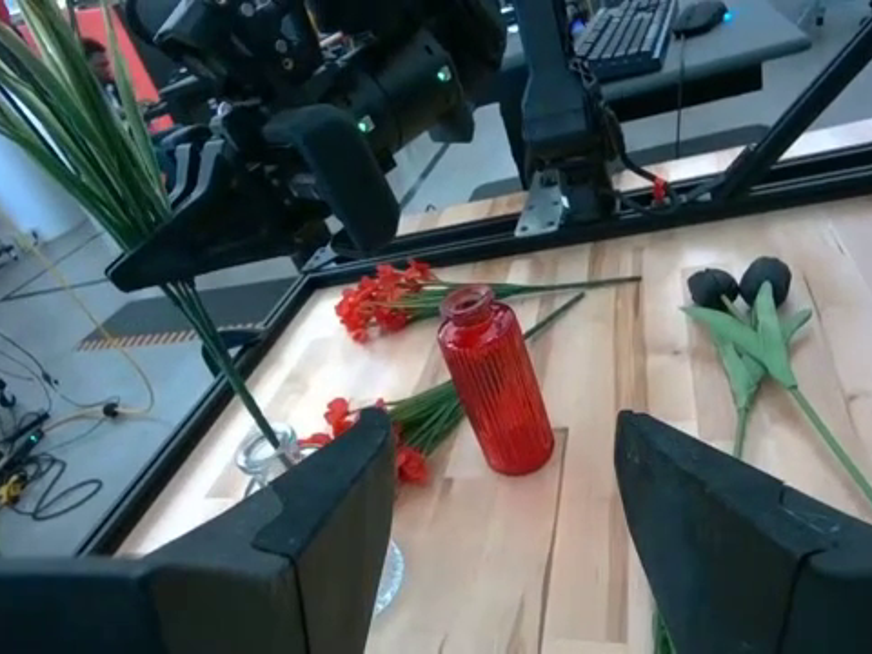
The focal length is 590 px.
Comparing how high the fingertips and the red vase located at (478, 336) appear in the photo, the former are lower.
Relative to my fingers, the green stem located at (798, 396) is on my right.
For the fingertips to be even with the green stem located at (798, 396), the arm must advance 0.242 metres.
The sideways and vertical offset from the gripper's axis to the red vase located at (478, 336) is 0.004 metres to the right and 0.070 metres down.
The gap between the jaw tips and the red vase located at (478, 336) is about 0.251 metres.
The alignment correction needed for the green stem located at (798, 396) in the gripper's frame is 0.209 metres to the right and 0.111 metres down.
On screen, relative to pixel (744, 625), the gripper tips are higher.
